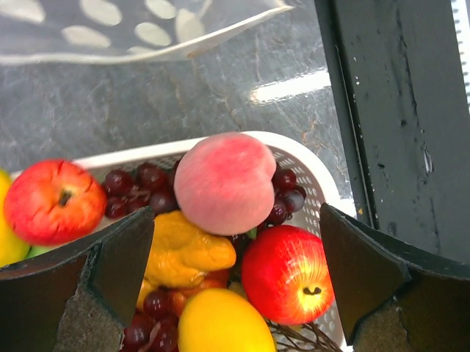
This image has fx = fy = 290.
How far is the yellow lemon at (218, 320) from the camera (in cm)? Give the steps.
True size ≈ 6.4 cm
Edges: (180, 320), (264, 320)
Size in pixels = 264 − 180 = 84 px
Depth = focal length × true size / size in pixels = 290 × 6.4 / 84 = 22.1 cm
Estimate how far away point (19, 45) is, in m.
0.33
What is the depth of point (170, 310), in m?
0.24
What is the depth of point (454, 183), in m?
0.31
